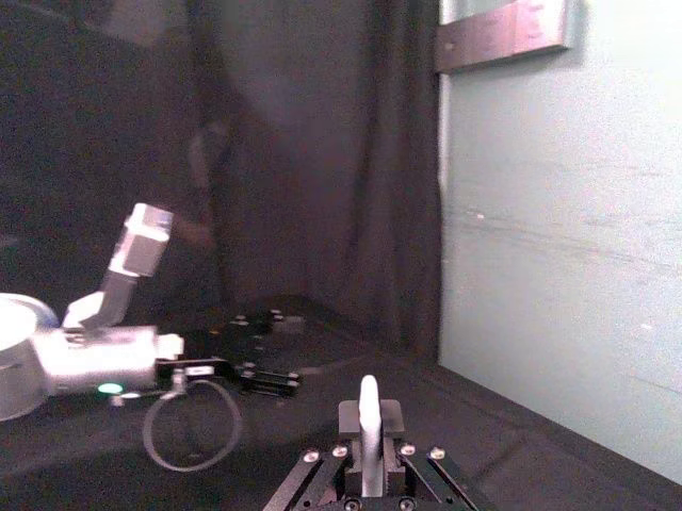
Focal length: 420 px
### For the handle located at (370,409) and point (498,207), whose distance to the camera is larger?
Point (498,207).

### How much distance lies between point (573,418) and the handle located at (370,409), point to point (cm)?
81.0 cm.

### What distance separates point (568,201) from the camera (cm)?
73.7 cm.

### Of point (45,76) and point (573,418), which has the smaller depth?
Point (45,76).

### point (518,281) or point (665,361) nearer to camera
Point (665,361).

